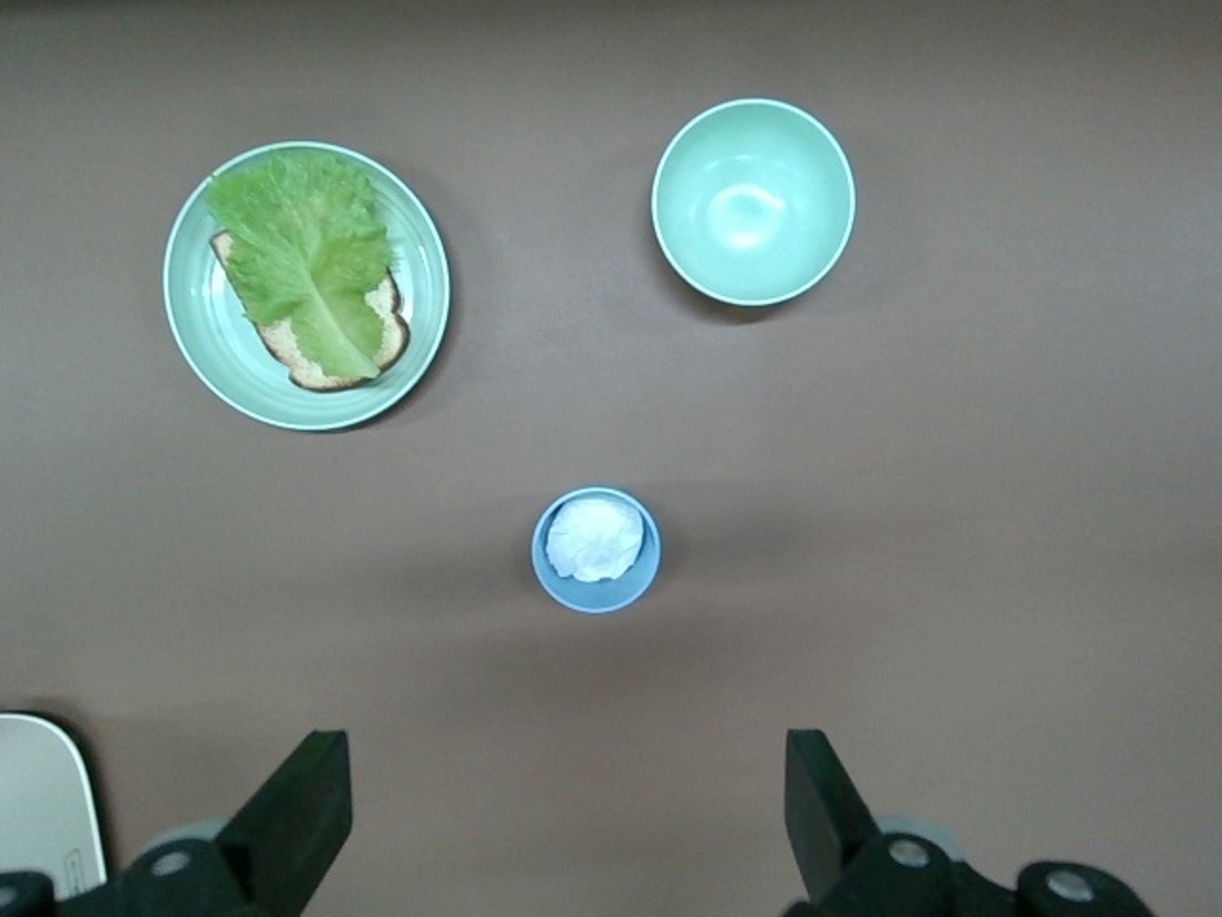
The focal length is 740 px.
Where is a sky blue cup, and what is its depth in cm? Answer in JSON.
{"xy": [600, 597], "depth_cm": 50.2}
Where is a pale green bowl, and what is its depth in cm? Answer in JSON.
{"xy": [753, 182], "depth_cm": 52.2}
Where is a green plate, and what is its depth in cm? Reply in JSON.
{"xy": [222, 348], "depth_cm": 53.0}
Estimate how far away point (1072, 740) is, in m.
0.575
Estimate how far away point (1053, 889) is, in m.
0.094
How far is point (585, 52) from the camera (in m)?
0.527
